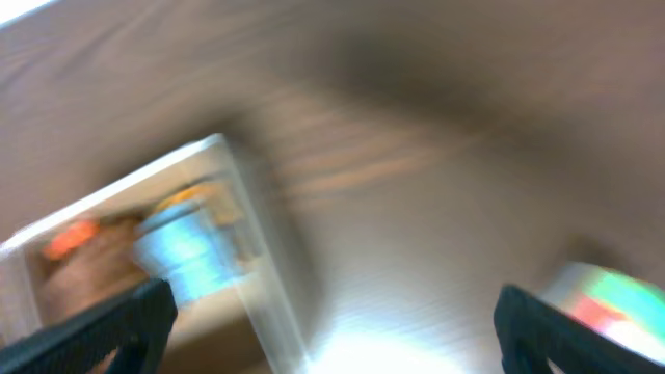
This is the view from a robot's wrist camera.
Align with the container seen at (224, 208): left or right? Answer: Left
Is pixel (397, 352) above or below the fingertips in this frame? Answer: Below
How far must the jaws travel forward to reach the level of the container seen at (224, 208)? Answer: 195 millimetres
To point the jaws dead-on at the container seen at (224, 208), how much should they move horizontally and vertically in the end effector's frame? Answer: Left: 95 millimetres, down: 74 millimetres
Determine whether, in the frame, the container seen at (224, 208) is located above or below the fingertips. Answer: Above
